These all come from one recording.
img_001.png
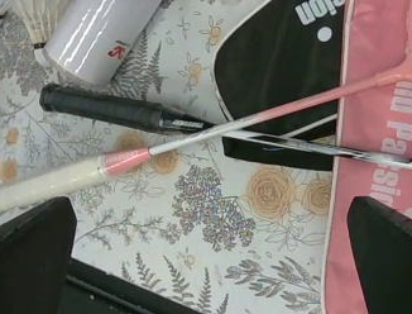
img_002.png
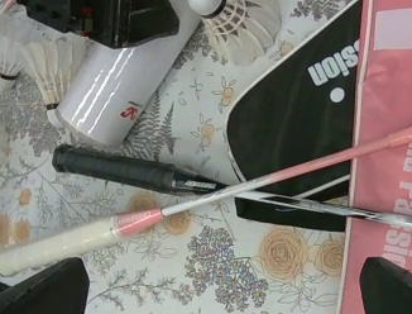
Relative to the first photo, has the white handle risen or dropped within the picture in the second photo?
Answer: dropped
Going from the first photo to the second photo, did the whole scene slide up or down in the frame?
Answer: down
